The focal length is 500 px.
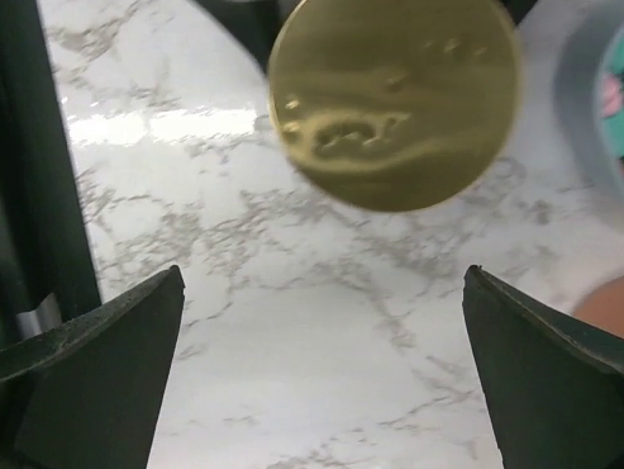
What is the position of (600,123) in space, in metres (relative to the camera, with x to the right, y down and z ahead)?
(0.108, -0.041, 0.178)

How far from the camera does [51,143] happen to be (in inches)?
9.71

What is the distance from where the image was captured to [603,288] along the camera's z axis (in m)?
0.247

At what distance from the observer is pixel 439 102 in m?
0.155

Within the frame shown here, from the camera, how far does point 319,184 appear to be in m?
0.168

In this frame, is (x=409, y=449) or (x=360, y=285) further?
(x=409, y=449)

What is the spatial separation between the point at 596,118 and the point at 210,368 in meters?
0.227

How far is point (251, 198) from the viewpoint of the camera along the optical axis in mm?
244

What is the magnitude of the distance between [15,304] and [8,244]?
3.5 centimetres

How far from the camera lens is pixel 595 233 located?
24.1 cm

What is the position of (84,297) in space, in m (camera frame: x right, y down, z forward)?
(-0.127, 0.035, 0.280)

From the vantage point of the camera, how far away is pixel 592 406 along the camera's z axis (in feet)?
0.257

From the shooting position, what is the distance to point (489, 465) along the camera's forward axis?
0.300m

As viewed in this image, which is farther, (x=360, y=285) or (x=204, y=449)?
(x=204, y=449)

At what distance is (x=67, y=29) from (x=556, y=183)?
23.6 cm

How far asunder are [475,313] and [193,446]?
0.229 meters

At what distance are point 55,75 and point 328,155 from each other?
0.146 m

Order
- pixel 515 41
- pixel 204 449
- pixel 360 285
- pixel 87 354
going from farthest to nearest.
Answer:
pixel 204 449, pixel 360 285, pixel 515 41, pixel 87 354

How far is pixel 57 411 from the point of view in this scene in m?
0.085

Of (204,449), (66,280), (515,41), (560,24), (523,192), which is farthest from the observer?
(204,449)

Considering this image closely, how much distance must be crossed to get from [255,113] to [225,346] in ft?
0.424

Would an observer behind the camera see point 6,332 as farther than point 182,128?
Yes

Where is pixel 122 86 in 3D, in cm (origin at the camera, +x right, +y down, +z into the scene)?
(-8.7, -6.8, 22.7)
